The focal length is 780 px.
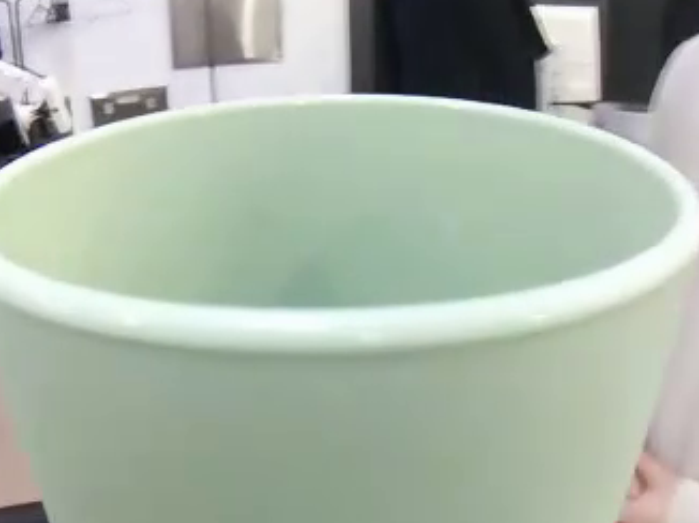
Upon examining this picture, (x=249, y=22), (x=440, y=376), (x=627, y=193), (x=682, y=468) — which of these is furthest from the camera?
(x=249, y=22)

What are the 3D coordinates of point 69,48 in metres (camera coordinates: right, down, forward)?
(-1.488, -1.189, 3.936)

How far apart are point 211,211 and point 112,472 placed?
5.9 cm

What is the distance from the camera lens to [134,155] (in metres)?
0.106

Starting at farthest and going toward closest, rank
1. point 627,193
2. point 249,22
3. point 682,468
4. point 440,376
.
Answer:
point 249,22 → point 682,468 → point 627,193 → point 440,376

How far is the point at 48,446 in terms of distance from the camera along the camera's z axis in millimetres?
67

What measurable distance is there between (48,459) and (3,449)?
81.7cm

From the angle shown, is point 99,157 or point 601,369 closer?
point 601,369

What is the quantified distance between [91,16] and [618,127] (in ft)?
9.013

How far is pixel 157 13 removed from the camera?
4.049 m

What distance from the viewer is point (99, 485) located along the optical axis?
6.5cm

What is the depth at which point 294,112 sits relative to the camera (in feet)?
0.385

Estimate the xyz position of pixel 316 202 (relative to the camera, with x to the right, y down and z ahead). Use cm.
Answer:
(-0.5, -0.9, 12.1)

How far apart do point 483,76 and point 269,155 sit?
2160 millimetres

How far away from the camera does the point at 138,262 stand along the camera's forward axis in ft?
0.358

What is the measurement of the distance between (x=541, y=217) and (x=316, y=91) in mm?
4497

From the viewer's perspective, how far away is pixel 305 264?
0.124m

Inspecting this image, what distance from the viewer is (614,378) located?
6.3 cm

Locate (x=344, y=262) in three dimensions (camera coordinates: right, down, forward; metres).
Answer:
(-0.001, 0.000, 0.124)

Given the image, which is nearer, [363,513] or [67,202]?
[363,513]

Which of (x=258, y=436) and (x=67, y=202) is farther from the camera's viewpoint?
(x=67, y=202)

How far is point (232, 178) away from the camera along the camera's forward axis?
11.6cm

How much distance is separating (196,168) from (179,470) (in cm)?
6.2
